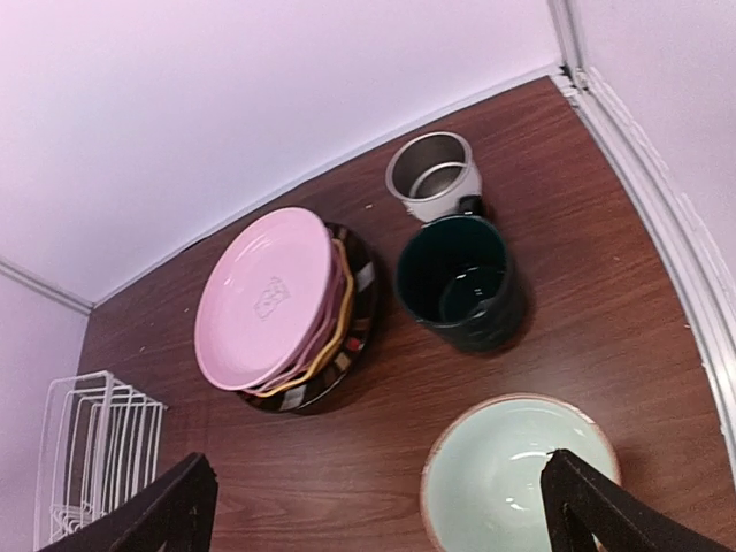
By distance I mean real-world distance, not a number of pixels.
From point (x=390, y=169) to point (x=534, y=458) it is 0.262 m.
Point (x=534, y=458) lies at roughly 0.209 m from the camera.
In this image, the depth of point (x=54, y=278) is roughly 0.748 m.
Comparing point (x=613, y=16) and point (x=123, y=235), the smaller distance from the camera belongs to point (x=613, y=16).
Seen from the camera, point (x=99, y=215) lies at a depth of 0.595 m.
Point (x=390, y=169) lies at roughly 0.345 m from the camera.
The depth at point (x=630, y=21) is 0.237 m.
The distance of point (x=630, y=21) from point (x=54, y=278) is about 1.164 m.
